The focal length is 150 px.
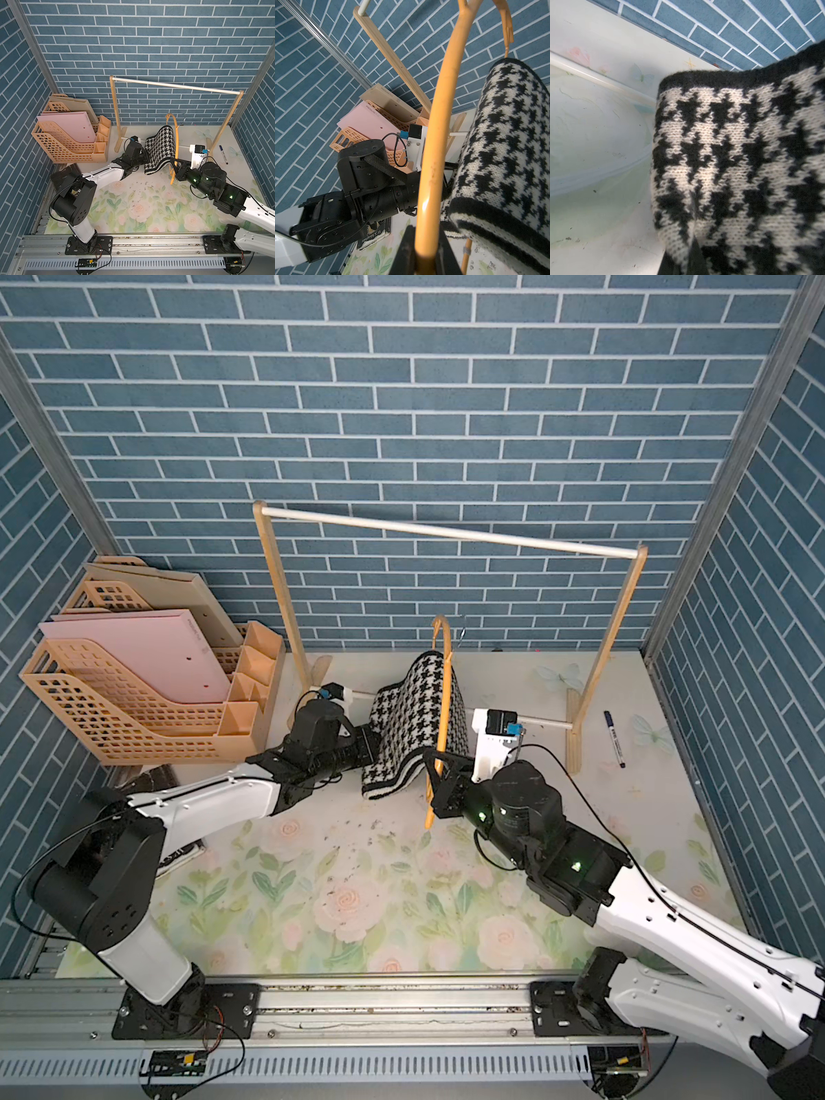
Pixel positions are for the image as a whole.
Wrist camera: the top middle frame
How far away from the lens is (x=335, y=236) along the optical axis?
201 mm

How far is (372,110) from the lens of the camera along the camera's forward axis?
1.839ft

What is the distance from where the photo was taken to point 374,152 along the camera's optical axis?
20.3 cm

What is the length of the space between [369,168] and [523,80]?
0.706ft

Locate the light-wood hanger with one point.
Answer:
[438, 142]

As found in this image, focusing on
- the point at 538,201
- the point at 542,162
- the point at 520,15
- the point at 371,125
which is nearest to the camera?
the point at 538,201

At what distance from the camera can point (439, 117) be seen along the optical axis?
0.221 feet

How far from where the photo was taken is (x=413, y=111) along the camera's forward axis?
0.707 m

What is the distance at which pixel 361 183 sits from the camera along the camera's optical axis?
21.2 cm

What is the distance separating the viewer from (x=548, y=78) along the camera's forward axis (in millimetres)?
474

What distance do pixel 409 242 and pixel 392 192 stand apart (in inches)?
6.77

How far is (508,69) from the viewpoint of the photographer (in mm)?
189

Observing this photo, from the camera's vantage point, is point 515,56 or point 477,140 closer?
point 477,140

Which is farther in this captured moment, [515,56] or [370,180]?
[515,56]

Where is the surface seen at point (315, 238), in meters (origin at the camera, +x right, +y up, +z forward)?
(-0.121, -0.119, 0.196)

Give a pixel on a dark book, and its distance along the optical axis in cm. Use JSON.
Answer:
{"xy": [374, 235], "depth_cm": 53.9}

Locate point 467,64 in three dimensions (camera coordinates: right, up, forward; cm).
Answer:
(19.6, 24.3, 55.0)

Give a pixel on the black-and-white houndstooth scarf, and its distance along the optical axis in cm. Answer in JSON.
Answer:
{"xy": [520, 154], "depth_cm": 12.6}

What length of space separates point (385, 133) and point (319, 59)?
0.432 metres

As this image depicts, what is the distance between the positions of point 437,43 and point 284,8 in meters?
0.623
